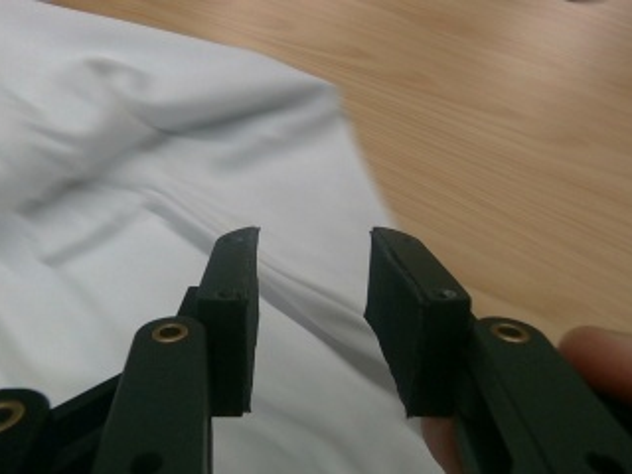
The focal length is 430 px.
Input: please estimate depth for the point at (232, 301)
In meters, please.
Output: 0.073 meters
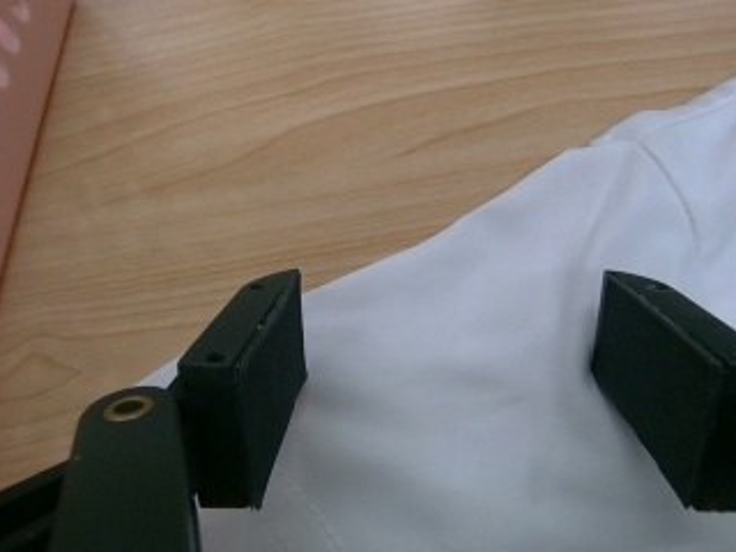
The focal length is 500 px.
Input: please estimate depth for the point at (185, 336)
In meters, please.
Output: 0.122 meters
